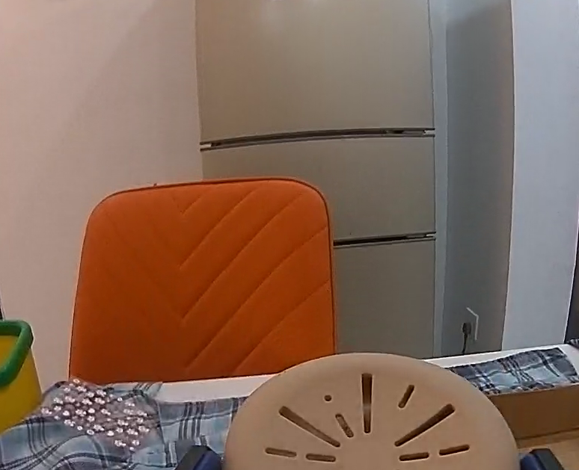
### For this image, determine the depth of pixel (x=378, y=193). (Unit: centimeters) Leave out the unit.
102.7

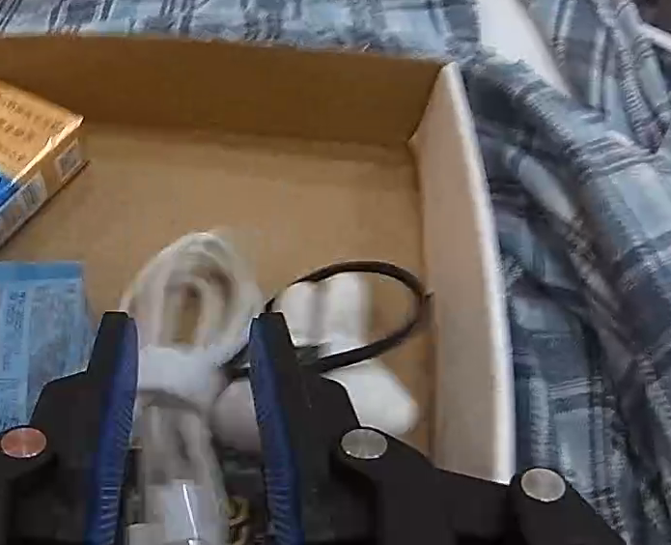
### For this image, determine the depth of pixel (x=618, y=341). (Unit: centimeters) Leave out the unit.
17.1

